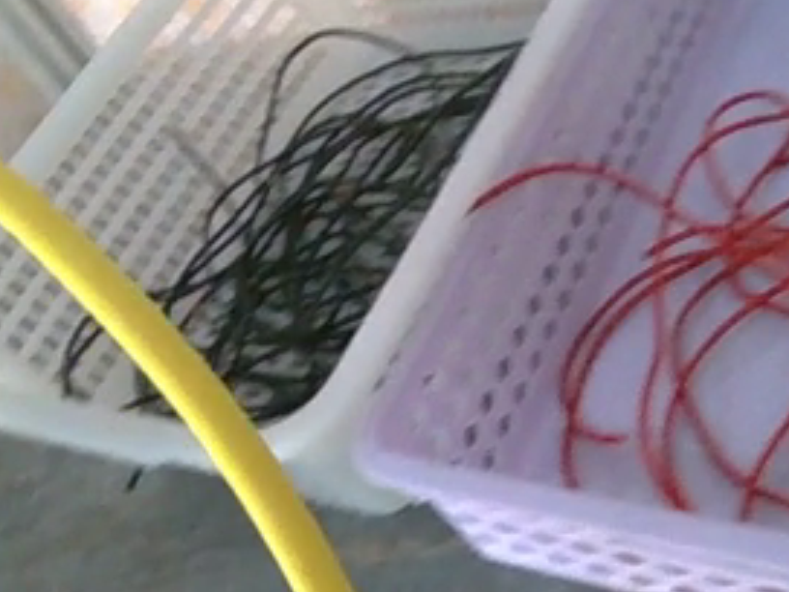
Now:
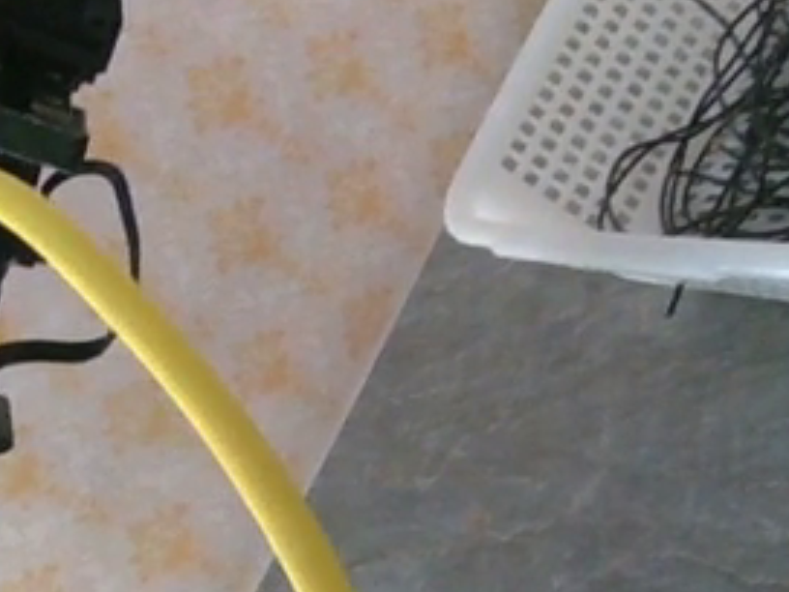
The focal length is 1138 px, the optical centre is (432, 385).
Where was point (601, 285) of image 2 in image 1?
[63, 451]
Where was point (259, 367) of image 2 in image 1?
out of view
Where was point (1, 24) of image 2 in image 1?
out of view
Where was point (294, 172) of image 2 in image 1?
out of view
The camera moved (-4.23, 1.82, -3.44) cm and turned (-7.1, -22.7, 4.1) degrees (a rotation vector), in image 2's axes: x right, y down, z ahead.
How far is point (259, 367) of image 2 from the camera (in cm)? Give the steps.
Match in image 1: out of view, so can't triangulate
Depth ~ 81.0 cm
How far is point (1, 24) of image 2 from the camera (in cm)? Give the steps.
Match in image 1: out of view, so can't triangulate
Depth ~ 26.1 cm
